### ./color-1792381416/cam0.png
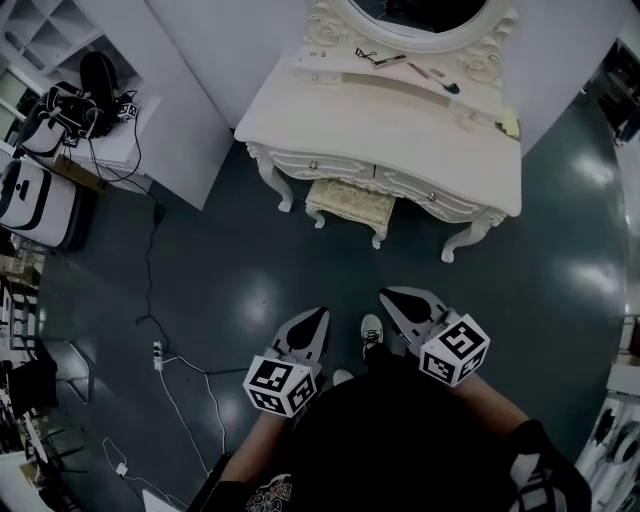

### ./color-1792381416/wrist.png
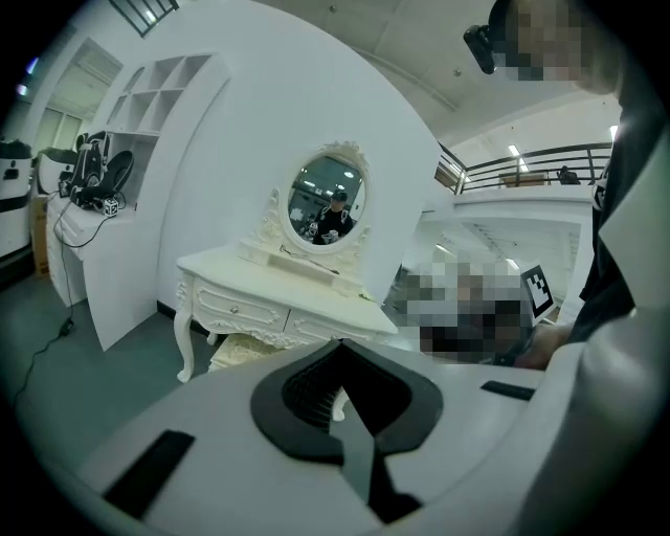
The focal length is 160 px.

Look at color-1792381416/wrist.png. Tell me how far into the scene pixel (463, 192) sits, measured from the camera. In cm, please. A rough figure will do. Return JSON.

{"result_cm": 280}

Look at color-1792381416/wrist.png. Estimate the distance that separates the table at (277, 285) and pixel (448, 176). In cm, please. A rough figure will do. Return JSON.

{"result_cm": 395}

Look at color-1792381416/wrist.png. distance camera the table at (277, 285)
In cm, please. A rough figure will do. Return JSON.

{"result_cm": 67}

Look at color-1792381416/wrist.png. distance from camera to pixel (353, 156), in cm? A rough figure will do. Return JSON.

{"result_cm": 85}

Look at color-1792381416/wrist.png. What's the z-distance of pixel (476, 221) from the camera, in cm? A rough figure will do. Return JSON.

{"result_cm": 252}

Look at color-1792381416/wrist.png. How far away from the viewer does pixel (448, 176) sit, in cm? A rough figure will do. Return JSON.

{"result_cm": 276}

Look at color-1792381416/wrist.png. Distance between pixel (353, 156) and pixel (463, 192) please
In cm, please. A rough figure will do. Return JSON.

{"result_cm": 349}

